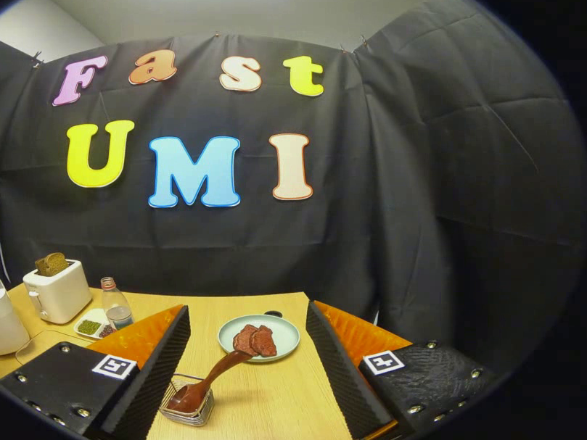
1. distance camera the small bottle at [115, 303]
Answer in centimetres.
Roughly 34.7 centimetres from the viewpoint.
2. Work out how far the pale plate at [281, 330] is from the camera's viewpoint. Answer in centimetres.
Roughly 53.9 centimetres from the viewpoint.
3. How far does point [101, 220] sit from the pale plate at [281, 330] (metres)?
They're about 0.824 metres apart.
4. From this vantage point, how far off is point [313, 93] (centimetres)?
Point [313, 93] sits about 95.0 centimetres away.
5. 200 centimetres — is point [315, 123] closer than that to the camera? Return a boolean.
True
